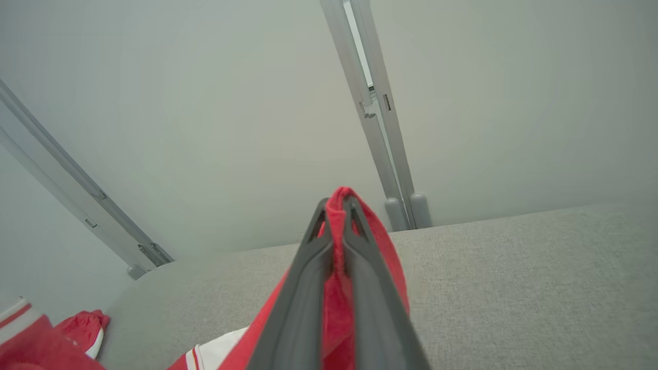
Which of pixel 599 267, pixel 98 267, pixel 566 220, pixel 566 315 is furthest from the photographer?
pixel 98 267

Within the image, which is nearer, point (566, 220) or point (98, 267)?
point (566, 220)

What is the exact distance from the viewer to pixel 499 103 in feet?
1.63

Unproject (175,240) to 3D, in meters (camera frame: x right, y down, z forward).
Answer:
(-0.609, 0.227, 0.991)

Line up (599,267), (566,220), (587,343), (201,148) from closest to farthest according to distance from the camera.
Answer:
(587,343) → (599,267) → (566,220) → (201,148)

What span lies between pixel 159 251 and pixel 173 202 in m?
0.33

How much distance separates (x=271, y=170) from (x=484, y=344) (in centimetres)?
59.5

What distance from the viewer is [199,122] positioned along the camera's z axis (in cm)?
66.9

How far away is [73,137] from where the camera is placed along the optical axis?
31.08 inches

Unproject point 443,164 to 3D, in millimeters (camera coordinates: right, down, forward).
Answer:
(269, -44, 595)

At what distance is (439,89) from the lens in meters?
0.51

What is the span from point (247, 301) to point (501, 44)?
2.012ft

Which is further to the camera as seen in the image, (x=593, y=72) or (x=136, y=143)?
(x=136, y=143)

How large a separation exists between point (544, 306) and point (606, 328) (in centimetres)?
4.7

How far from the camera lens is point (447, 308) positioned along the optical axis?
269 mm

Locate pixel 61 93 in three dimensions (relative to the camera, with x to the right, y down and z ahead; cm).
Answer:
(-78.4, -26.3, 70.2)

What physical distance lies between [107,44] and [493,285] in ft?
3.01

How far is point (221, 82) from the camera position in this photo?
0.60 meters

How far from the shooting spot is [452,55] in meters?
0.47

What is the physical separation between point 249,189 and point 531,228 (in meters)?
0.67

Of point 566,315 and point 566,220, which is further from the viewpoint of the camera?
point 566,220

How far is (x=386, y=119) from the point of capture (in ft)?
1.85

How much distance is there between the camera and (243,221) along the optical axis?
2.779 ft
